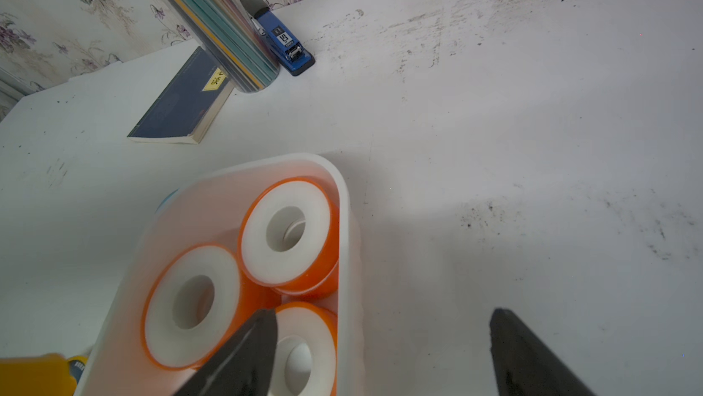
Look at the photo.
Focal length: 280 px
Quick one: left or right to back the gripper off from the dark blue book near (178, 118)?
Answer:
right
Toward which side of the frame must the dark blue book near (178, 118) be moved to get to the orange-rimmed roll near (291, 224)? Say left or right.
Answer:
right
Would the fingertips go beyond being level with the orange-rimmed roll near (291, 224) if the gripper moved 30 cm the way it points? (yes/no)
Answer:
yes
